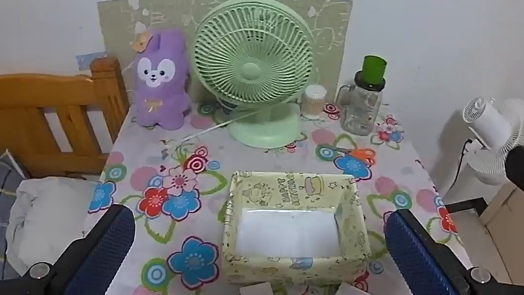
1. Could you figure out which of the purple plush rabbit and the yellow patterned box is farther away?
That would be the purple plush rabbit.
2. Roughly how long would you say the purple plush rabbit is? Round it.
22cm, roughly.
